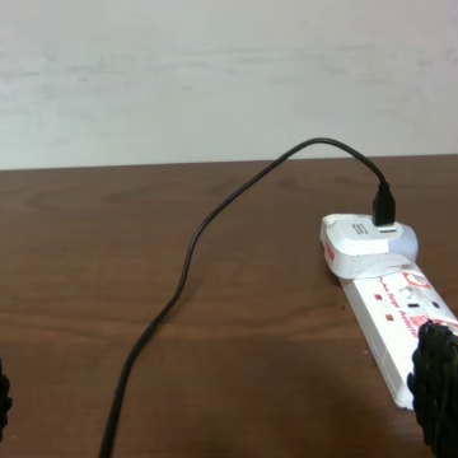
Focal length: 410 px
Input: How far forward along the gripper's axis does the white adapter at <370, 252> sit relative to the gripper's fingertips?
Options: 0.212 m | 0.941 m | 1.982 m | 0.447 m
Output: 0.212 m
Input: By how much, and which way, is the white adapter at <370, 252> off to the side of the gripper?
Options: 0.133 m left | 0.133 m right
Output: 0.133 m right
